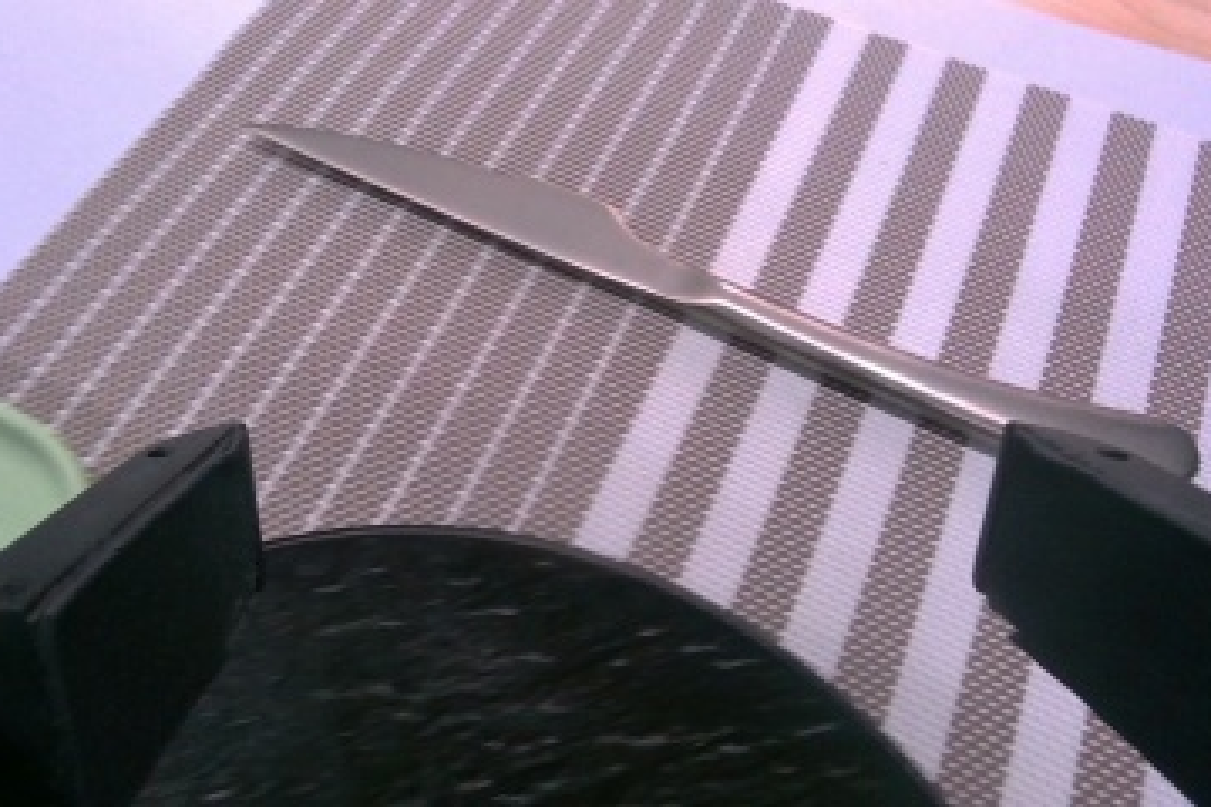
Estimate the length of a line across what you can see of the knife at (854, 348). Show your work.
Physical size ≈ 22.9 cm
Edges: (277, 124), (1187, 477)
Size in the image = √((1187 − 277)² + (477 − 124)²) = 976 px
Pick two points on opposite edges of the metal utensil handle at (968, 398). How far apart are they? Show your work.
Physical size ≈ 10.9 cm
Edges: (704, 315), (1194, 470)
Size in the image = √((1194 − 704)² + (470 − 315)²) = 514 px
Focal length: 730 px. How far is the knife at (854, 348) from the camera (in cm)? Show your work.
Depth = focal length × physical size / size in the image = 730 × 22.9 / 976 = 17.1 cm
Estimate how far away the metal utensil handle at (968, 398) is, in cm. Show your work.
Depth = focal length × physical size / size in the image = 730 × 10.9 / 514 = 15.5 cm
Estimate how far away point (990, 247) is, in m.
0.182
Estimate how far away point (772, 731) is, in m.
0.116
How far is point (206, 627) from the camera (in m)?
0.079
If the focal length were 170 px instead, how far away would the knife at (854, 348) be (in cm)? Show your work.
Depth = focal length × physical size / size in the image = 170 × 22.9 / 976 = 4.0 cm
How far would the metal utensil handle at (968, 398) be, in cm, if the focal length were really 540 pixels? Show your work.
Depth = focal length × physical size / size in the image = 540 × 10.9 / 514 = 11.5 cm
